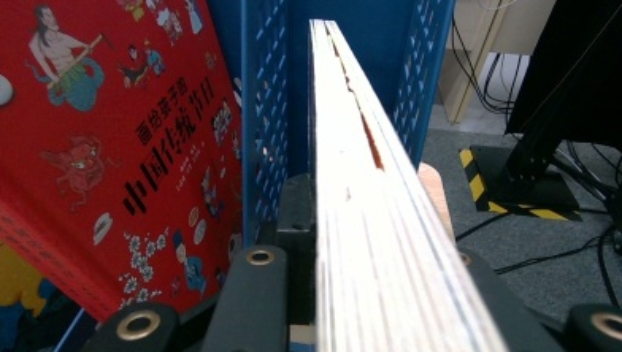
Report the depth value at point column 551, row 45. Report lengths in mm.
Around 994 millimeters.
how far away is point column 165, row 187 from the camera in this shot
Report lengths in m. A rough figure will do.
Around 0.17 meters.
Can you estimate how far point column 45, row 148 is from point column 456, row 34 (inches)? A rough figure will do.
Around 56 inches.
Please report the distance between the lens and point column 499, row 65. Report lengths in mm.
Around 1534 millimeters.
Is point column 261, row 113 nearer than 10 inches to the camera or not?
Yes.
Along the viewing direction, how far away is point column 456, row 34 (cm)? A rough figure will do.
Around 128 centimeters.
